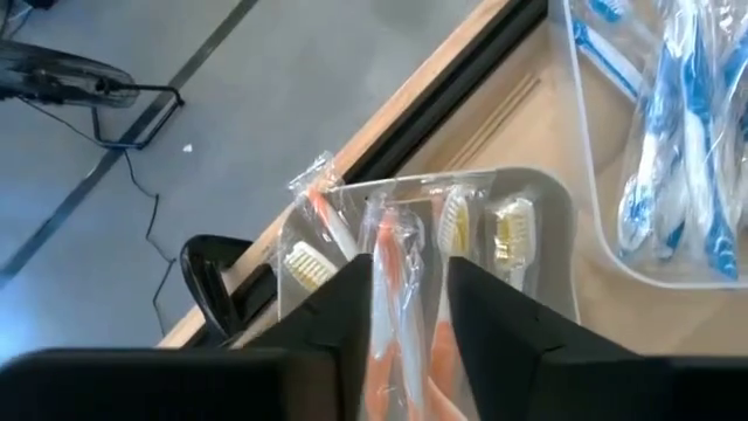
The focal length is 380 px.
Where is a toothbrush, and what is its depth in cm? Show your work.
Pixel: (310, 267)
Endpoints: (295, 278), (319, 254)
Span in pixels = sqrt((319 - 295)^2 + (278 - 254)^2) = 34 px
True span ≈ 1.6 cm
Distance = focal length * true span / span in pixels = 380 * 1.6 / 34 = 17.9 cm
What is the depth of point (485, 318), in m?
0.078
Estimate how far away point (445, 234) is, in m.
0.168
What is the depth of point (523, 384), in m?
0.064
